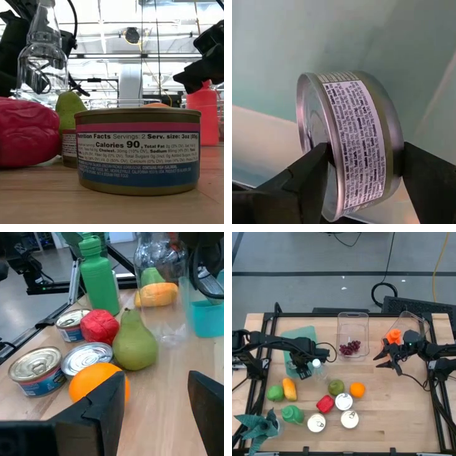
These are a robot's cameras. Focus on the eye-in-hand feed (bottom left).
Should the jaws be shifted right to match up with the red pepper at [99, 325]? No
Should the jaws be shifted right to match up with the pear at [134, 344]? No
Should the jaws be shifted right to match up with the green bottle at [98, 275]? No
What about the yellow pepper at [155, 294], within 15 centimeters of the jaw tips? No
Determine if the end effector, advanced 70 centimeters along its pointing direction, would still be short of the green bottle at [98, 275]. No
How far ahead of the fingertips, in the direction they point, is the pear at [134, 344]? 0.200 meters
